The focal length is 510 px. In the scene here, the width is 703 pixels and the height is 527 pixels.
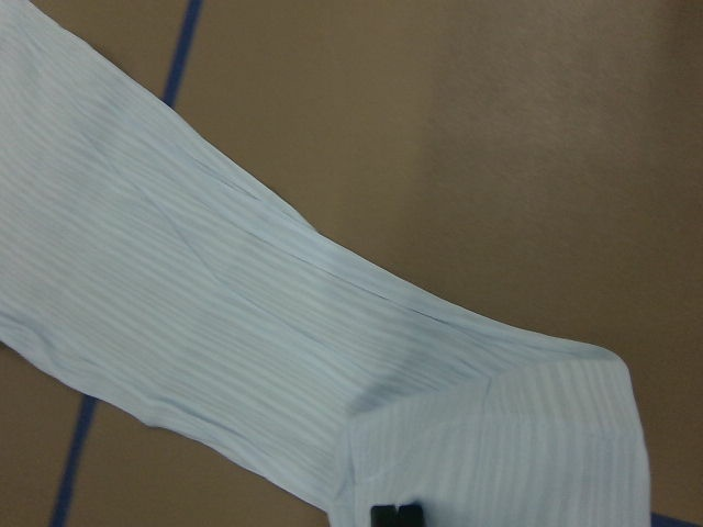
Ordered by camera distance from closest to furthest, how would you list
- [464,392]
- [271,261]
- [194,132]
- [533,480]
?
[533,480] → [464,392] → [271,261] → [194,132]

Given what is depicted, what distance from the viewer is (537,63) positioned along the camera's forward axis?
0.25 meters

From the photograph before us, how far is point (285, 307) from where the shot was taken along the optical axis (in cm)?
26.1

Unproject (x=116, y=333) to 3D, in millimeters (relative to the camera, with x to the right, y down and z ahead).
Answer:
(-130, 39, 279)

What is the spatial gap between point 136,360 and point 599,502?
0.23 metres

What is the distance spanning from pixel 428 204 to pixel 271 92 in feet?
0.36

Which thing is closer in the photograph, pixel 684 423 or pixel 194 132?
pixel 684 423

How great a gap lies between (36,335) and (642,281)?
318mm

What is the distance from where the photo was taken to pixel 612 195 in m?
0.24

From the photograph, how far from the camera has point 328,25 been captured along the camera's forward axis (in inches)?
10.99

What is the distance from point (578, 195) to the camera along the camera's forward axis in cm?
24.0

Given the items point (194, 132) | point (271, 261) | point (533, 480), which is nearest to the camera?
point (533, 480)

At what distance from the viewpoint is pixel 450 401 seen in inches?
9.27

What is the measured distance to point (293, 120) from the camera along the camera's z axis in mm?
276

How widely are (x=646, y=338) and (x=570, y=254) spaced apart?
0.05m

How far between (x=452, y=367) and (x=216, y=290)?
0.419 ft

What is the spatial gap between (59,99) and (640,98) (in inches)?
12.73

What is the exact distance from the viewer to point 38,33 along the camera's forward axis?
1.037 ft

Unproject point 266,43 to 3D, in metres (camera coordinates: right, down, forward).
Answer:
(-0.049, -0.123, 0.286)

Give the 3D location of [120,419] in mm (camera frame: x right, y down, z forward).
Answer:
(-124, 85, 271)

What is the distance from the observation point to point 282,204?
0.886ft

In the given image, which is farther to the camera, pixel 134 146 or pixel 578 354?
pixel 134 146
